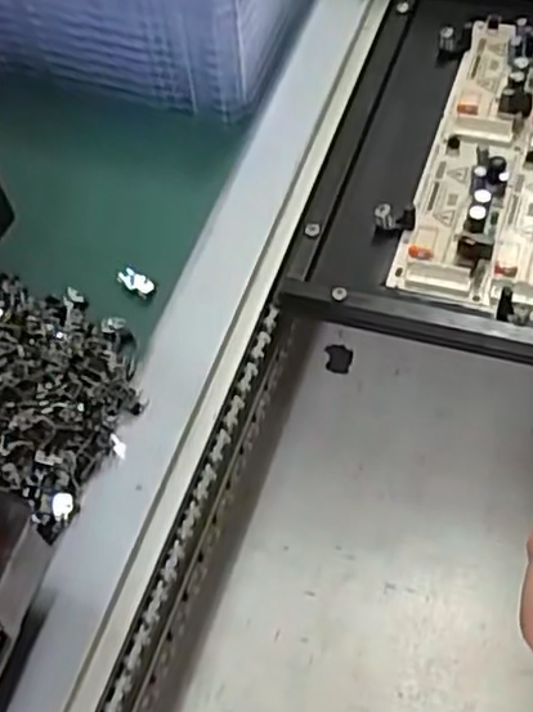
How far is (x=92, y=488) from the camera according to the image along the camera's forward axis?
34.3 centimetres

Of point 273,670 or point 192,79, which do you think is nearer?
point 273,670

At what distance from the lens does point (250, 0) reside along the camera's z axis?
1.430 ft

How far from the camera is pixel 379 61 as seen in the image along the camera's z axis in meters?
0.483

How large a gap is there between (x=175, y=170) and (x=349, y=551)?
22.7cm

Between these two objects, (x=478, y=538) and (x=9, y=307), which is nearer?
(x=9, y=307)

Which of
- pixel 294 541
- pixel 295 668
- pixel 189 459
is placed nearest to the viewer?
pixel 189 459

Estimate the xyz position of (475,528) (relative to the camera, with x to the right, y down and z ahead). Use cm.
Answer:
(11.7, 9.7, 43.2)

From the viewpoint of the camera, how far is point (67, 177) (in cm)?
44.8

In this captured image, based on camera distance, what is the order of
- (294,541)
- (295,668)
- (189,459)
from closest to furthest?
(189,459)
(295,668)
(294,541)

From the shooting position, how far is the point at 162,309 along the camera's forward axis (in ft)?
1.328

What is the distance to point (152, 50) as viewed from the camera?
0.448 meters

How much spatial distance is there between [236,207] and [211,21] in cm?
8.9

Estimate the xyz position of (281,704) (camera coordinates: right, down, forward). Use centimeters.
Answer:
(0.7, 17.7, 38.8)

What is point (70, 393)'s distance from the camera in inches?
14.21

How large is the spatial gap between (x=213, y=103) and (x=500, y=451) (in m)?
0.253

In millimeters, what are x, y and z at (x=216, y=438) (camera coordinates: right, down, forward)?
(-22, 39, 367)

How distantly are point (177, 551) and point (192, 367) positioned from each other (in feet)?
0.297

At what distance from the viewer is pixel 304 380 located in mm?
501

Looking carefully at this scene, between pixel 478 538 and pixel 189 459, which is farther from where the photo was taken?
pixel 478 538

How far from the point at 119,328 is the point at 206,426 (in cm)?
6.9

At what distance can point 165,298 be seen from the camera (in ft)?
1.336

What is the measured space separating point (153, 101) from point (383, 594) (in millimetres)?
298
